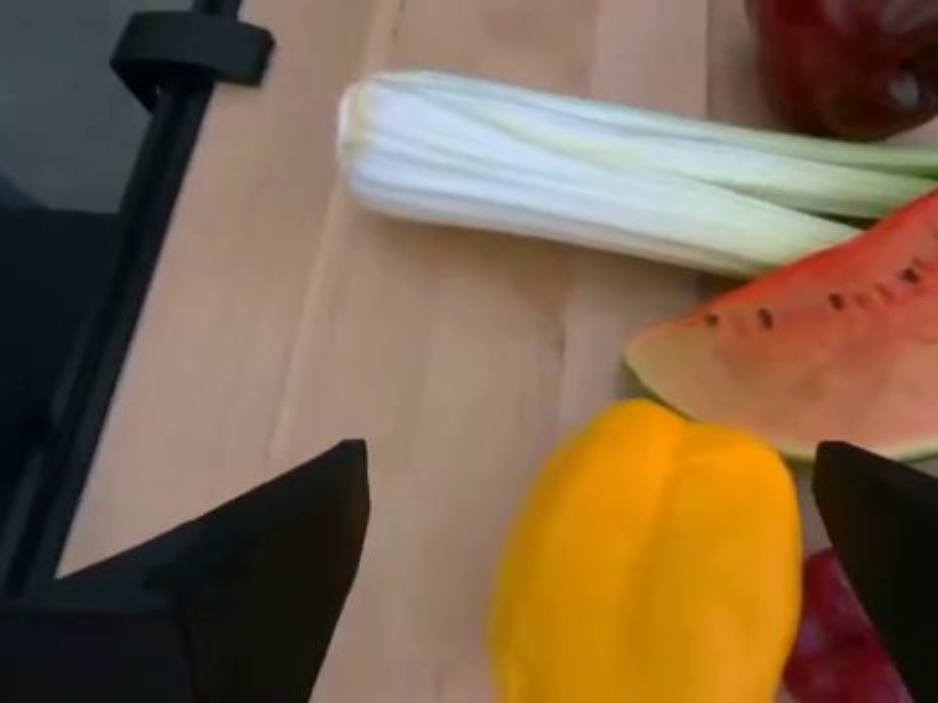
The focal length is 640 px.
closer to gripper tips (the watermelon slice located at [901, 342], the yellow bell pepper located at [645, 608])	The yellow bell pepper.
